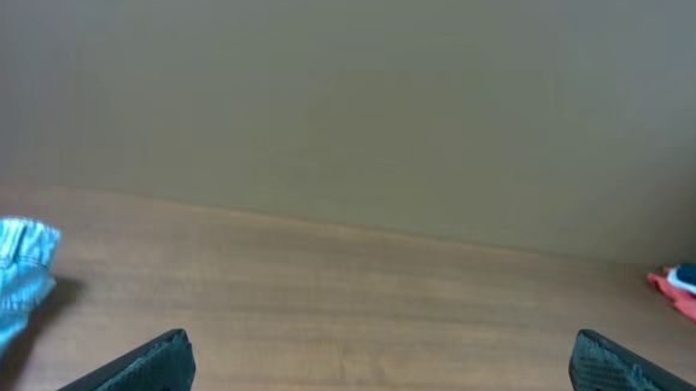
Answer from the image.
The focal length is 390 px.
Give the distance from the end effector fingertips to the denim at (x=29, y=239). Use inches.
15.1 in
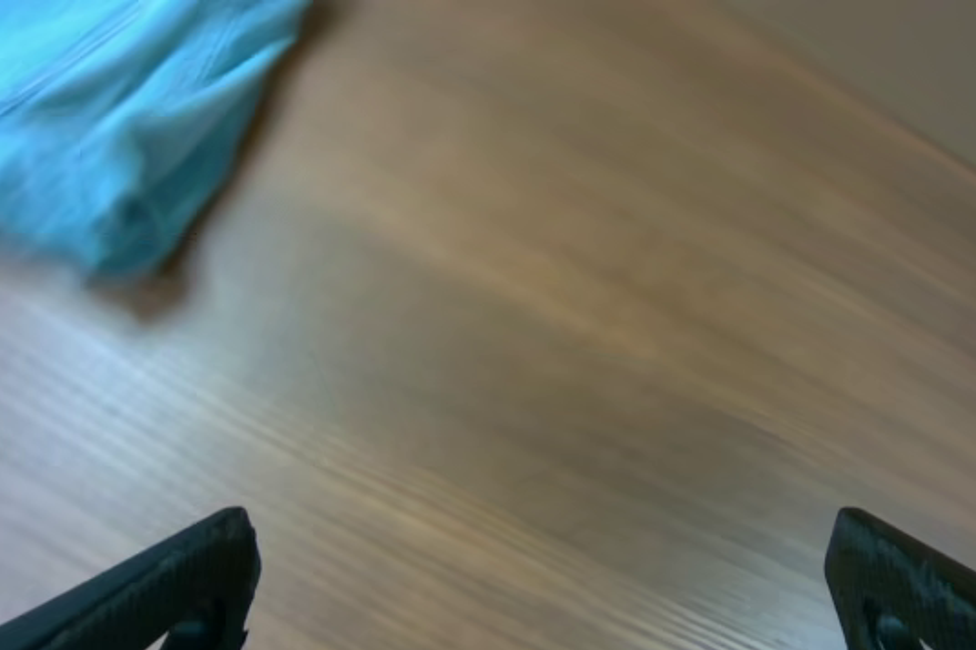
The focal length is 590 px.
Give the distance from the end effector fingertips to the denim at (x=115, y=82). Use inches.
13.2 in
